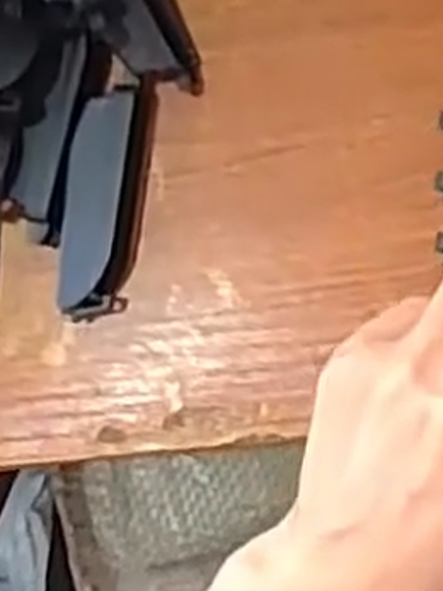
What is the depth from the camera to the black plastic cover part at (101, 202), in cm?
36.5
